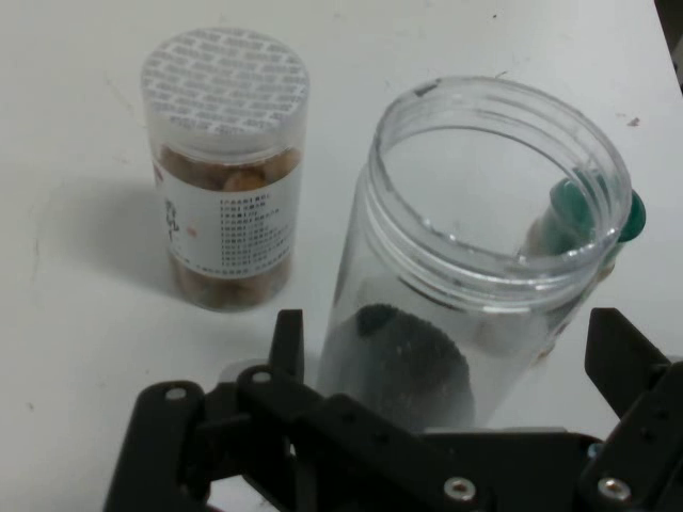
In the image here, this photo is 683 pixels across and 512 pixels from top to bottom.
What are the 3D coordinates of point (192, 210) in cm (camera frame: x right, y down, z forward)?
(-6.2, -1.9, 26.6)

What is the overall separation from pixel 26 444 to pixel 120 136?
189 mm

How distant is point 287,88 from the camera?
251 millimetres

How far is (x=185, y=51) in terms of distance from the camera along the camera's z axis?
25.5 cm

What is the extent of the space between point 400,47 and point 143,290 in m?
0.270

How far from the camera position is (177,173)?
0.253m

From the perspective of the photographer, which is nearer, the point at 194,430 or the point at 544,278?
the point at 194,430

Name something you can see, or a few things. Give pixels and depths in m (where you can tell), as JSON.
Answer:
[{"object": "open clear jar", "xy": [480, 256]}, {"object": "brown-filled jar", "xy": [226, 164], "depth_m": 0.245}, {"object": "green-capped bottle", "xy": [636, 217]}]

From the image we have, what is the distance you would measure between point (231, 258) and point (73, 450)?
0.104 meters

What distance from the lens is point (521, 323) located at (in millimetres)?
164

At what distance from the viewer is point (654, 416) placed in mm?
113

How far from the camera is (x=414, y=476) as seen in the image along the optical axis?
0.315 ft

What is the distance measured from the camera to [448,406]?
0.197m

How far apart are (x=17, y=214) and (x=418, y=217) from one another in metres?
0.276

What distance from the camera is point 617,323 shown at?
170 mm

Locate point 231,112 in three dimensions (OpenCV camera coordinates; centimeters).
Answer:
(-4.1, -5.3, 24.0)

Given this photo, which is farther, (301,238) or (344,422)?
(301,238)
